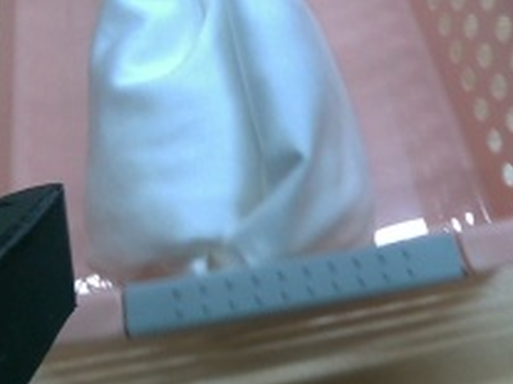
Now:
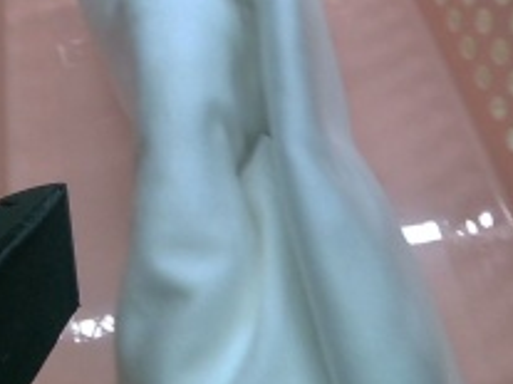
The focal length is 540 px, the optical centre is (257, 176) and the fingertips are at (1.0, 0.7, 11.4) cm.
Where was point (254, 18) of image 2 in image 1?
out of view
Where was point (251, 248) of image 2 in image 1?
[198, 15]
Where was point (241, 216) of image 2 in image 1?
out of view
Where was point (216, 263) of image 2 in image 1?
[167, 4]
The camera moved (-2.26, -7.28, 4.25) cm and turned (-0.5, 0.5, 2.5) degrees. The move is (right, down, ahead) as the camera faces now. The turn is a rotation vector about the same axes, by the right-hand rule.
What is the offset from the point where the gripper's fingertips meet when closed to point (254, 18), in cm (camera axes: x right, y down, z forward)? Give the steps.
Match in image 1: out of view, so can't triangulate
Depth by eye ≈ 15.3 cm
Right of the camera = (x - centre x) · depth / focal length = (254 - 257) · 15.3 / 540 = -0.1 cm
Down from the camera = (y - centre y) · depth / focal length = (18 - 176) · 15.3 / 540 = -4.5 cm
From the fingertips = (right, down, depth) - fingertips = (-0.1, -4.5, 15.3) - (1.0, 0.7, 11.4) = (-1.1, -5.2, 3.9) cm
If I closed now, would that point be between the fingertips? no
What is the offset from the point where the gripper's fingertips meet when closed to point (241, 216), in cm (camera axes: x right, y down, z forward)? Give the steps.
Match in image 1: out of view, so can't triangulate
Depth by eye ≈ 12.9 cm
Right of the camera = (x - centre x) · depth / focal length = (241 - 257) · 12.9 / 540 = -0.4 cm
Down from the camera = (y - centre y) · depth / focal length = (216 - 176) · 12.9 / 540 = 1.0 cm
From the fingertips = (right, down, depth) - fingertips = (-0.4, 1.0, 12.9) - (1.0, 0.7, 11.4) = (-1.4, 0.3, 1.5) cm
If I closed now, would that point be between the fingertips? maybe
